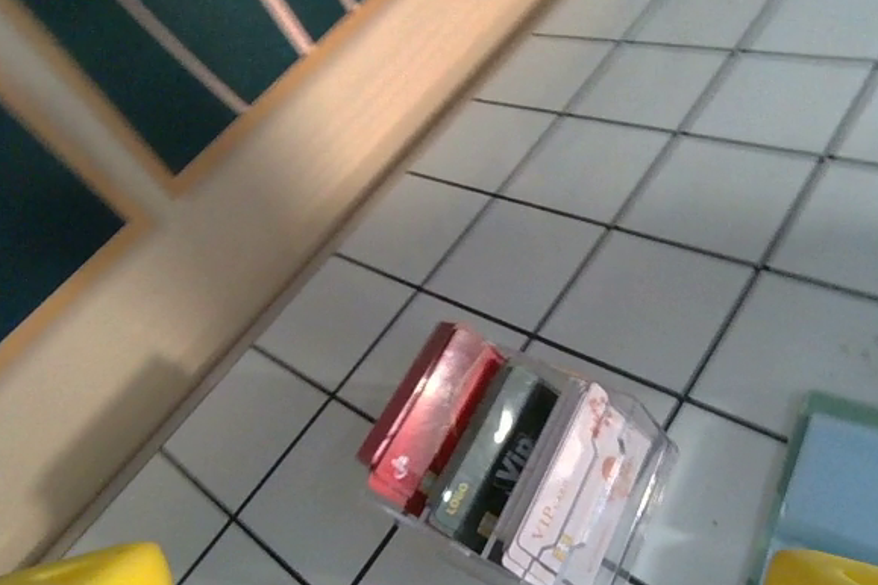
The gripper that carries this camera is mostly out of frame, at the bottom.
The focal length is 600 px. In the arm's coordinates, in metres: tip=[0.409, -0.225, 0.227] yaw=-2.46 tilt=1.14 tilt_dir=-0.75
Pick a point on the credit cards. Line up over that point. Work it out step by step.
Credit cards: pixel (505, 462)
Where the gripper would land: below the picture
Offset right in the picture ≈ -0.030 m
Offset up in the picture ≈ 0.106 m
Picture right, in the arm's axes = (cos(yaw), sin(yaw)) = (cos(-2.46), sin(-2.46)) = (-0.777, -0.630)
Picture up, in the arm's axes = (-sin(yaw), cos(yaw)) = (0.630, -0.777)
Move = offset right × picture right + offset up × picture up = -0.030 × (-0.777, -0.630) + 0.106 × (0.630, -0.777) = (0.090, -0.063) m
New position = tip + move = (0.409, -0.225) + (0.090, -0.063) = (0.499, -0.288) m
Distance to move = √(0.090² + (-0.063)²) = 0.110 m
Lined up before the move (within 0.02 m)? 0.110 ≥ 0.02, so no
